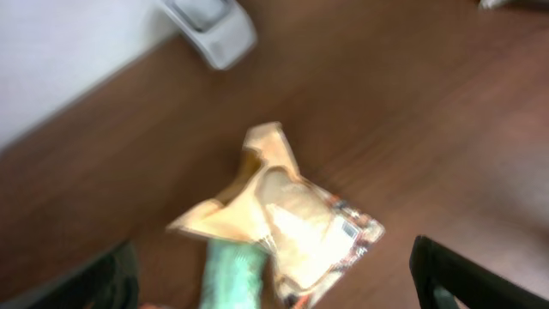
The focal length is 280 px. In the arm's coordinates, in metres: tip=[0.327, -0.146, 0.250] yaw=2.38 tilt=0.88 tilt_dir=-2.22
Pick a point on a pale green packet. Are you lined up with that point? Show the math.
Pale green packet: pixel (235, 263)
Spot straight below the gripper: (301, 269)
Error right in the image ≈ -0.073 m
Error up in the image ≈ 0.007 m
Image right, in the arm's axes = (cos(yaw), sin(yaw)) = (cos(2.38), sin(2.38)) = (-0.724, 0.690)
Image up, in the arm's axes = (-sin(yaw), cos(yaw)) = (-0.690, -0.724)
Move = error right · image right + error up · image up = -0.073 · (-0.724, 0.690) + 0.007 · (-0.690, -0.724) = (0.048, -0.055) m
Goal = tip + move = (0.327, -0.146) + (0.048, -0.055) = (0.375, -0.201) m
Distance to move = √(0.048² + (-0.055)²) = 0.073 m
Lined up (within 0.02 m)? 0.073 ≥ 0.02, so no
